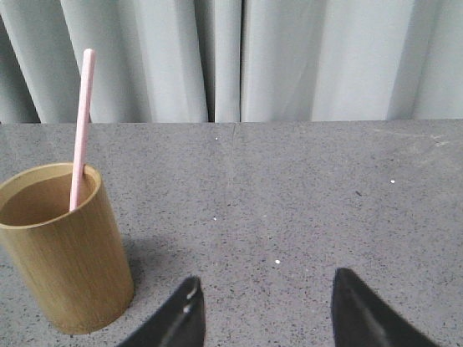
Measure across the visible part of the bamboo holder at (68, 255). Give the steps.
True size ≈ 14.6 cm
Opposite edges: (36, 167), (91, 331)
Size in pixels = √((91 − 36)² + (331 − 167)²) = 173 px
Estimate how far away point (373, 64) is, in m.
0.625
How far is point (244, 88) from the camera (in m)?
0.640
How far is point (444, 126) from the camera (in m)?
0.647
